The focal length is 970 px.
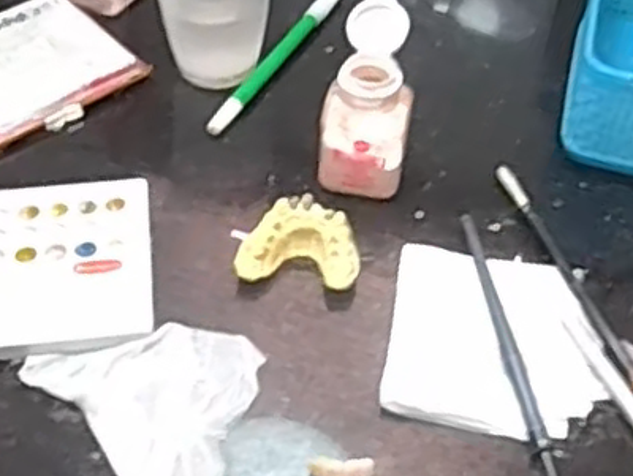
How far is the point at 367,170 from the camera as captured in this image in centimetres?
47.5

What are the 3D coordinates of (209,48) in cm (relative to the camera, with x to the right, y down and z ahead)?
(-5.9, -10.6, 53.9)

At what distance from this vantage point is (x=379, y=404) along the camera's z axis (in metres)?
0.41

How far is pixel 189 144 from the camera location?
0.59m

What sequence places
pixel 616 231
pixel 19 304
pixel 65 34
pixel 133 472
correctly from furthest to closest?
1. pixel 65 34
2. pixel 616 231
3. pixel 19 304
4. pixel 133 472

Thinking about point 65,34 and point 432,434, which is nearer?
point 432,434

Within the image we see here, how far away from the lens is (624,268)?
0.47 metres

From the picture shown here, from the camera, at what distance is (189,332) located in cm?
43.6

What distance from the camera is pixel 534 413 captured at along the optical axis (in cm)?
40.7

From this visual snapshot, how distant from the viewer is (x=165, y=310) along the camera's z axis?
44.0cm

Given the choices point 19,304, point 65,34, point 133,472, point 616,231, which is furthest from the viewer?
point 65,34

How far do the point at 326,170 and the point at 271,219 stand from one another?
1.86 inches

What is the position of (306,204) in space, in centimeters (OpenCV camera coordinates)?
(-0.5, -1.6, 46.1)

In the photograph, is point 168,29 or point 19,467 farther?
point 168,29

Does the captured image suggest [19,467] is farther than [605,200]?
No

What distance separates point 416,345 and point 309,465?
0.07 metres

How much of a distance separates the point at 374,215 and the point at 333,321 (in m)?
0.07

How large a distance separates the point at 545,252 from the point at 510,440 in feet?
0.35

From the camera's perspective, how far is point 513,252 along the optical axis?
471mm

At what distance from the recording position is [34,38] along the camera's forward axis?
1.807 feet

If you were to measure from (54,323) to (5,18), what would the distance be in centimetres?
22.1

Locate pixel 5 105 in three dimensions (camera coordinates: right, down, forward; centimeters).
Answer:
(-16.6, -7.1, 52.1)

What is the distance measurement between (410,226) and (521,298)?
69mm
